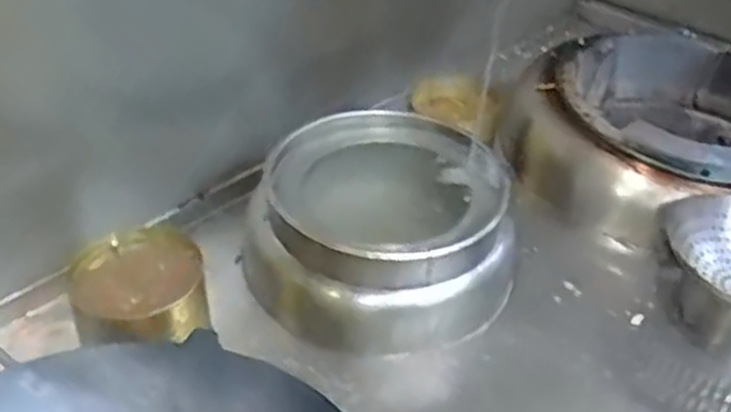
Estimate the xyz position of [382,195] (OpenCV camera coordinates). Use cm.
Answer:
(2.3, -1.4, 110.6)

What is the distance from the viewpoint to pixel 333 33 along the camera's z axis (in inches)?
57.72

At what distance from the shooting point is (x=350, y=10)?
4.710ft

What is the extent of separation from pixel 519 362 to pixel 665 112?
2.650ft

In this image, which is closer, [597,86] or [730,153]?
[730,153]

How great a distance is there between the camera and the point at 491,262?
1136 mm

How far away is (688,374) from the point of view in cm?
106.1

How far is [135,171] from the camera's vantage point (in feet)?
3.937

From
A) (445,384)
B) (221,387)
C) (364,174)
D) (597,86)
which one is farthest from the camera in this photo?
(597,86)

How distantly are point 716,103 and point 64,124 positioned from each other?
1.206 meters

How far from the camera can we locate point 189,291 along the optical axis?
3.216 ft

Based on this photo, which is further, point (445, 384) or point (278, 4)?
point (278, 4)

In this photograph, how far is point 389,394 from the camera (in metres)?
0.991

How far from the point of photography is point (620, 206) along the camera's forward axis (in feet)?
4.085

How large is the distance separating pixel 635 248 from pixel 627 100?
1.490ft

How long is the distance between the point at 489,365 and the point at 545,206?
449 millimetres

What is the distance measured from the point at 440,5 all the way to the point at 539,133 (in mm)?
291

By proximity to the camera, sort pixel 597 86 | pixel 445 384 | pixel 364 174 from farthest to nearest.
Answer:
pixel 597 86 > pixel 364 174 > pixel 445 384

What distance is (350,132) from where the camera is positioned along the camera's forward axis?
1.162m

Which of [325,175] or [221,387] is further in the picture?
[325,175]

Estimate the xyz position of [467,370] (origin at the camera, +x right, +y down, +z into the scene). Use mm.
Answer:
(133, 215, 1040)

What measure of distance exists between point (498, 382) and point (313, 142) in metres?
0.418

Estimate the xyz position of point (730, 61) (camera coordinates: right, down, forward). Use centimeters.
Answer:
(69.1, -27.3, 148.3)
